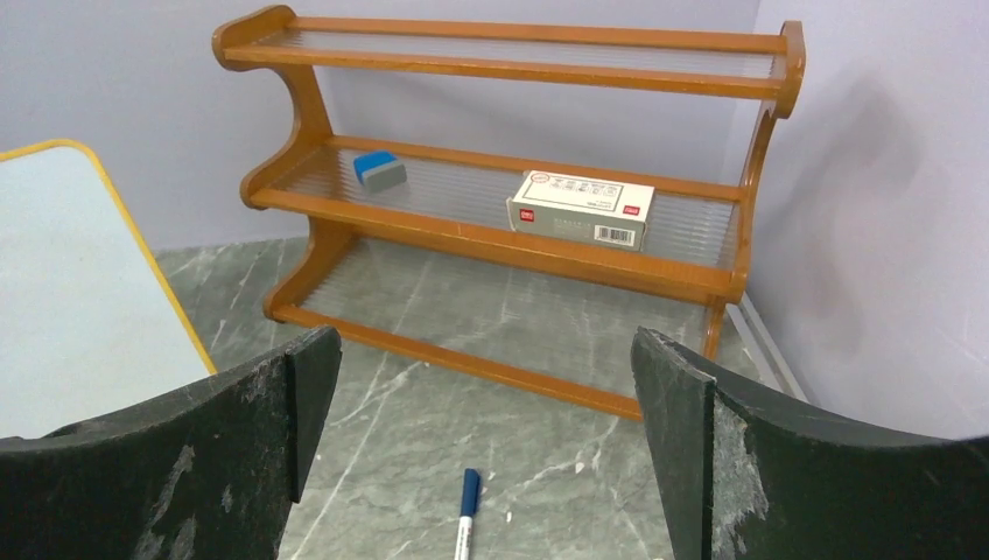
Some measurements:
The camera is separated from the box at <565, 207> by 0.416 metres.
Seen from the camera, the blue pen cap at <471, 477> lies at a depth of 0.436 metres.
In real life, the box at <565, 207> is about 0.112 metres long.
